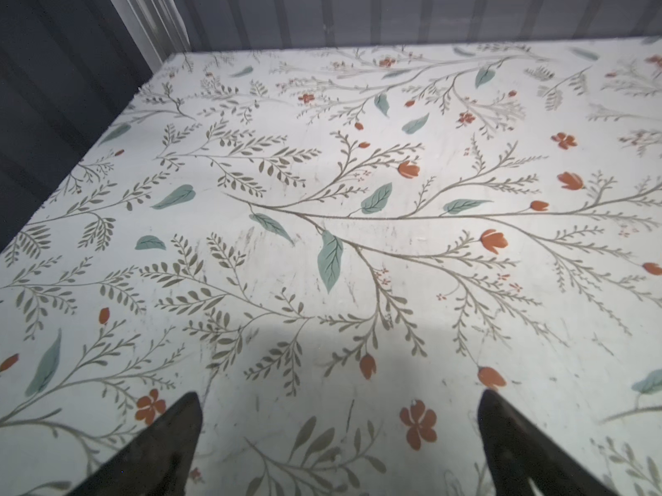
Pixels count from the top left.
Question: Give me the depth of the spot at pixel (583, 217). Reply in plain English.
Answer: About 6 inches.

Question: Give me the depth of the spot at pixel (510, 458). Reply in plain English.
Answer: About 3 inches.

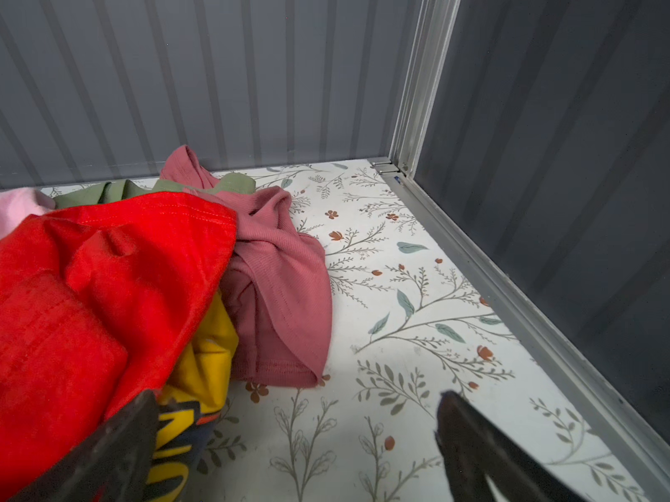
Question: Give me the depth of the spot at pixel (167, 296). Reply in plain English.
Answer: About 5 inches.

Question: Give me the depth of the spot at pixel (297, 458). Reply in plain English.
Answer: About 7 inches.

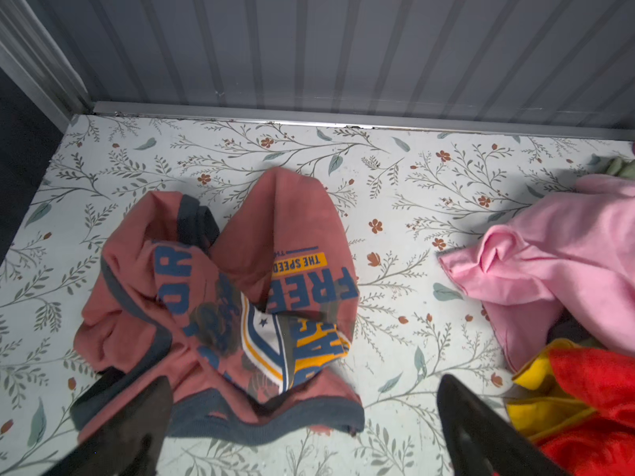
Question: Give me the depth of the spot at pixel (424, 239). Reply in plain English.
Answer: About 12 inches.

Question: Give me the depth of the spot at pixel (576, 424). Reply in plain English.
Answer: About 9 inches.

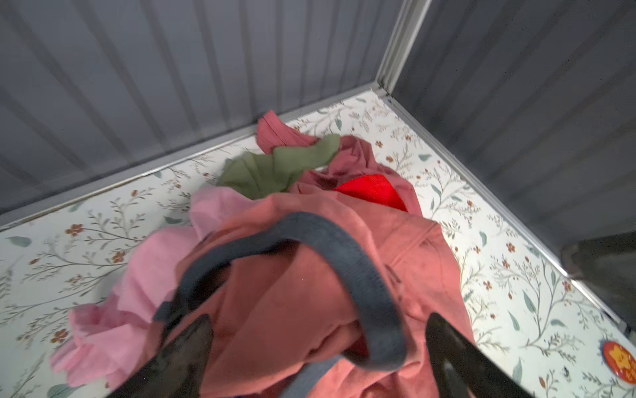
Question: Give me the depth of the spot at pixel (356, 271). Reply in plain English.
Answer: About 4 inches.

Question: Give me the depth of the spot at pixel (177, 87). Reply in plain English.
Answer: About 13 inches.

